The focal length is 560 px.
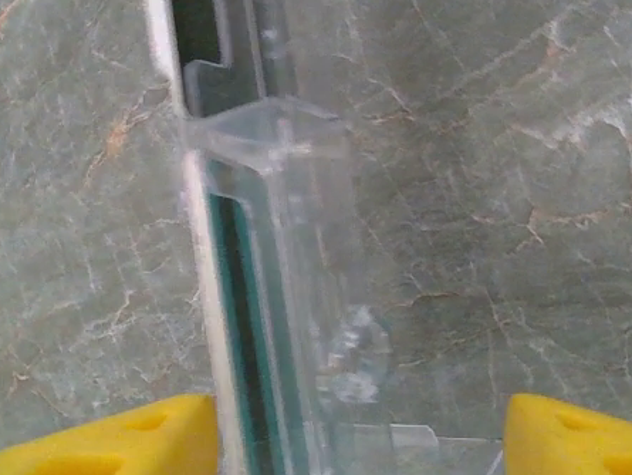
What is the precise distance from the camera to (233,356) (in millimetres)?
113

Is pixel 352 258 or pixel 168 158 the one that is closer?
pixel 352 258

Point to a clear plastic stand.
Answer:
[310,232]

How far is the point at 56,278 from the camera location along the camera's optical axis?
29.6 centimetres

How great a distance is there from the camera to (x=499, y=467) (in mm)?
180

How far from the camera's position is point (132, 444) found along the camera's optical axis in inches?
2.97

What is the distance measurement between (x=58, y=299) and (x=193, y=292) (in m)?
0.094

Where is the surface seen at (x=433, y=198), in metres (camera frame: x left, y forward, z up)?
(-0.040, 0.184, 0.013)

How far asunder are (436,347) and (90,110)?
0.651ft

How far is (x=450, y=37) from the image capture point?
0.176m

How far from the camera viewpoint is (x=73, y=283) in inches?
11.38

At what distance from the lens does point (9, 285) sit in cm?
31.9

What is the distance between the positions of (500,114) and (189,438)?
0.439ft

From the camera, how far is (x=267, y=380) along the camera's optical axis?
11.9 centimetres

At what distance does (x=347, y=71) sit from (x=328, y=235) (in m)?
0.060

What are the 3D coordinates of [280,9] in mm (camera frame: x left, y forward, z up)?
(13, 211, 88)

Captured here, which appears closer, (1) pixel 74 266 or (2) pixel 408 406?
(2) pixel 408 406

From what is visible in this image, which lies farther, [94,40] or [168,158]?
[94,40]
